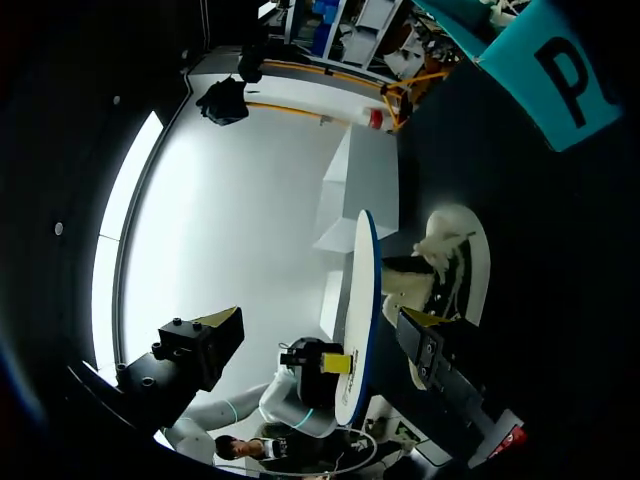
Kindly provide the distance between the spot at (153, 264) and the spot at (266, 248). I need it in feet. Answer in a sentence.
The direct distance between the spot at (153, 264) and the spot at (266, 248) works out to 3.5 feet.
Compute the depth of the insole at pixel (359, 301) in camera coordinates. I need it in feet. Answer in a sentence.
The insole at pixel (359, 301) is at a depth of 0.7 feet.
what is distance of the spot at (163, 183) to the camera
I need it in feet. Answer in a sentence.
The z-distance from the camera to the spot at (163, 183) is 5.0 feet.
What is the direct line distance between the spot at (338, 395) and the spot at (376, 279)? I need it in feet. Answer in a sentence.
Measured in 3D, the distance from the spot at (338, 395) to the spot at (376, 279) is 0.5 feet.
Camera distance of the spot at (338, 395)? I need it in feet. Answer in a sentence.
Along the camera's viewing axis, the spot at (338, 395) is 0.7 feet out.
